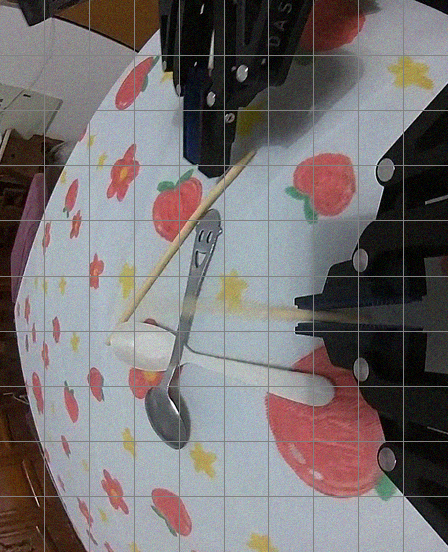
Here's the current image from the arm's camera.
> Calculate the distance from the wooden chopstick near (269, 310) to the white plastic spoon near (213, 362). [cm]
4.7 centimeters
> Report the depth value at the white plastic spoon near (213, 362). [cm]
16.1 centimeters
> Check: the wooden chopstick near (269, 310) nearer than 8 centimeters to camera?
no
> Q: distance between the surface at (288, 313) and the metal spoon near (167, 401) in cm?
10.0 centimeters
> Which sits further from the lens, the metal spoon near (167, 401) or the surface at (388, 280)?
the metal spoon near (167, 401)
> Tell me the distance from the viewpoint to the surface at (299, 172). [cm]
13.9 centimeters
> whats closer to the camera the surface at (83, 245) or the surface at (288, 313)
the surface at (288, 313)
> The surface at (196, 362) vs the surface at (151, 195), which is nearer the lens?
the surface at (196, 362)
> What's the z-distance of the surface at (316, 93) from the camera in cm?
13.6 centimeters
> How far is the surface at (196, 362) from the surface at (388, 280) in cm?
12.7 centimeters
